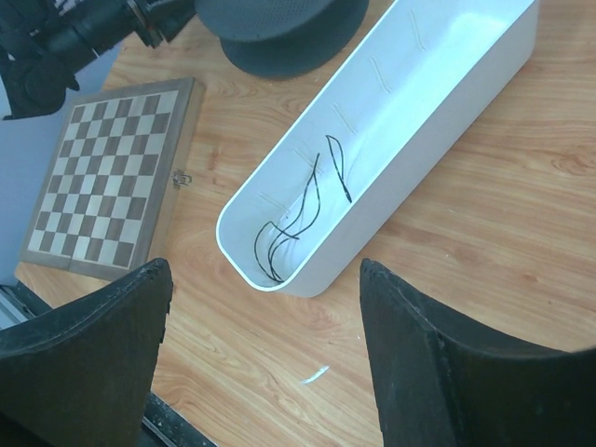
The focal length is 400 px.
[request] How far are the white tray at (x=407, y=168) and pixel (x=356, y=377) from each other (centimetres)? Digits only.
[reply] 18.8
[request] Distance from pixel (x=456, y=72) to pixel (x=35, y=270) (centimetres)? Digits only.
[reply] 65.4
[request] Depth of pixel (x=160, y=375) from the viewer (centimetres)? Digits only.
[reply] 45.1
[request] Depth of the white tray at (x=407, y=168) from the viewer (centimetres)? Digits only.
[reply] 33.6
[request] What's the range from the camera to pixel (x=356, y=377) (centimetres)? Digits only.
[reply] 35.8
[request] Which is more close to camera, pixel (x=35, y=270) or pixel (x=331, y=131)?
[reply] pixel (x=331, y=131)
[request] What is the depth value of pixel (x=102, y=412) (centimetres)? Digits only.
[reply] 9.1
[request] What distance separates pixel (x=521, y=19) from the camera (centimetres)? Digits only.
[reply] 30.3
